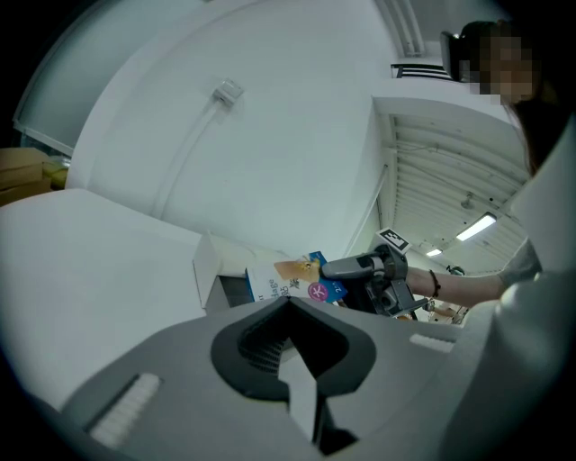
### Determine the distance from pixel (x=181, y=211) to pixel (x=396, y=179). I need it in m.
About 3.110 meters

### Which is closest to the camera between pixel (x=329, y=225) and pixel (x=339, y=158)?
Pixel (x=339, y=158)

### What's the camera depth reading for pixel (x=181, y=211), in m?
About 0.420 meters

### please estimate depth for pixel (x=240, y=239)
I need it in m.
About 0.644 meters

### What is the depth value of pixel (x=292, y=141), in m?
About 0.603 meters

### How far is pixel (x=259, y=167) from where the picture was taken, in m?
About 0.558 meters

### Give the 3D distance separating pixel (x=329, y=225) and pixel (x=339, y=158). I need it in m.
About 0.565 meters

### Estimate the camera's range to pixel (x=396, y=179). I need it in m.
About 2.103 meters

